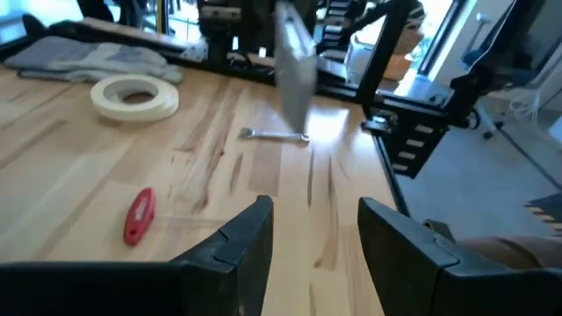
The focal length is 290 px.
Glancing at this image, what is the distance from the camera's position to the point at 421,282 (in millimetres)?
62

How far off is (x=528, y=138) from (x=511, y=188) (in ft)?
3.474

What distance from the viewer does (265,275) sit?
90 mm

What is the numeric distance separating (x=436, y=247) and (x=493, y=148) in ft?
8.721

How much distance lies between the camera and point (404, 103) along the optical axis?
702mm

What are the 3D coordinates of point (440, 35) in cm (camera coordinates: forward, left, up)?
(303.9, -169.6, 135.4)

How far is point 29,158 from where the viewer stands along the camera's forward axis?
1.201 ft

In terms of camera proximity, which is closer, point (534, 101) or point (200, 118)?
point (200, 118)

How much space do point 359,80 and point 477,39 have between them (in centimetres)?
229.9

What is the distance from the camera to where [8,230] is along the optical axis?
29.0 centimetres

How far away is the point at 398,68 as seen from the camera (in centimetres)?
287.9

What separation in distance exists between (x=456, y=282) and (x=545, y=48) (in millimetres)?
2791

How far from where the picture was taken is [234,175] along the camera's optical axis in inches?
16.51

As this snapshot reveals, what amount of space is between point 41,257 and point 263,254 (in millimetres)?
307

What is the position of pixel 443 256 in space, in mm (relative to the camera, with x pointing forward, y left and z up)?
(61, -35, -21)

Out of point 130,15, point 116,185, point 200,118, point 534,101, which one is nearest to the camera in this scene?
point 116,185

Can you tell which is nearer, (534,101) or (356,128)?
(356,128)

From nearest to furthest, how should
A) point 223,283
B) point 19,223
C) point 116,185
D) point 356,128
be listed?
point 223,283 < point 19,223 < point 116,185 < point 356,128

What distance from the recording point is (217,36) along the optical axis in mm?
342

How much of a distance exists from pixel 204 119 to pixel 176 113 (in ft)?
0.168

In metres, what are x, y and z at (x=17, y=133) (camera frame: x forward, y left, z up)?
(0.394, 0.374, 0.038)

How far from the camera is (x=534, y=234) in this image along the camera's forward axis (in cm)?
149.2
